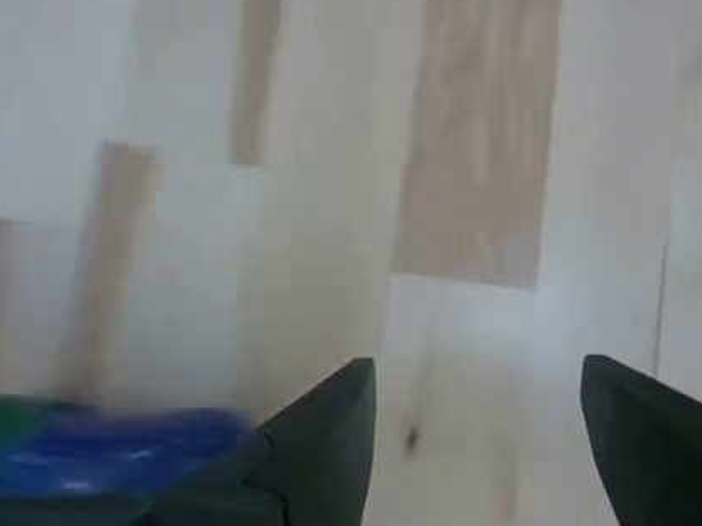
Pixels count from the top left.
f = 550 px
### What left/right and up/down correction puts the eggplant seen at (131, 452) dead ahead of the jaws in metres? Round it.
0.08 left, then 0.02 down

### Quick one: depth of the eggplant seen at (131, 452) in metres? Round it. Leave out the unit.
0.12

